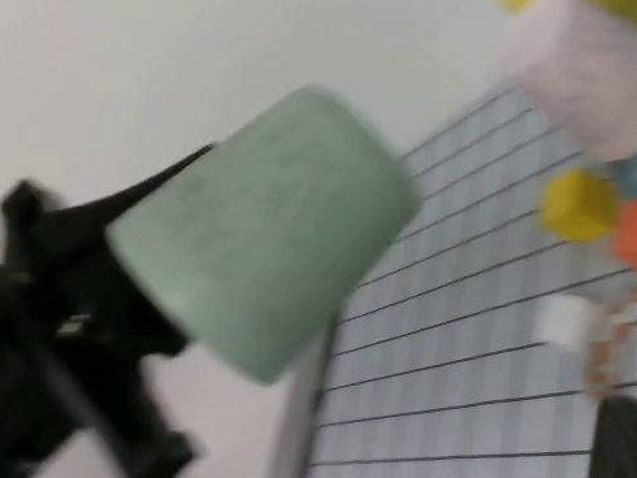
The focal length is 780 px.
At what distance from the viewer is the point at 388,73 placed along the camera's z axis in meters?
0.79

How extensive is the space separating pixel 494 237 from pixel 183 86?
0.42m

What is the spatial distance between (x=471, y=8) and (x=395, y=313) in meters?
0.28

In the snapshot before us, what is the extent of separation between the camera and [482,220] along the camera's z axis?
0.64 metres

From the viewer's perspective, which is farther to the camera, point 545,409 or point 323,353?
point 323,353

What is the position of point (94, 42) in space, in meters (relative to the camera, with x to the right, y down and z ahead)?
(-0.236, -0.208, 0.836)

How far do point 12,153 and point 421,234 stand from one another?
1.948 ft

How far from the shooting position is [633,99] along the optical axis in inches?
15.11

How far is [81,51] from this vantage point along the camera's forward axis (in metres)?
0.85

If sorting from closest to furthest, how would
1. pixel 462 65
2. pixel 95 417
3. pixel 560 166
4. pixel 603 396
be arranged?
pixel 95 417 → pixel 603 396 → pixel 560 166 → pixel 462 65

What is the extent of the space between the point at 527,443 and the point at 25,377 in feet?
1.00

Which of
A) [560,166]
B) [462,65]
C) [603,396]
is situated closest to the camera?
[603,396]

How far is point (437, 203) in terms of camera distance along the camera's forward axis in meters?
0.72

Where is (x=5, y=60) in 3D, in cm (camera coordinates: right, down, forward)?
(-34.7, -19.9, 88.5)

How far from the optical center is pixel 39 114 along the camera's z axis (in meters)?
0.95

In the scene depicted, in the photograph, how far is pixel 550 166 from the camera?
0.59 metres

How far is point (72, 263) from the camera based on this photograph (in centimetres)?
30.0

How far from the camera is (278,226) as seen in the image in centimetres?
23.6

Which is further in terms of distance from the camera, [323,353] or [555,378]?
[323,353]

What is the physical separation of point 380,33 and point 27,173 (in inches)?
21.93

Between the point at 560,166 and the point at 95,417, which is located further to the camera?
the point at 560,166

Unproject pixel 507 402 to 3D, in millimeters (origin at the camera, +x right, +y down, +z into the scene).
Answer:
(122, 106, 509)

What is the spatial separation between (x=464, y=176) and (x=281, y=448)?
1.018 feet
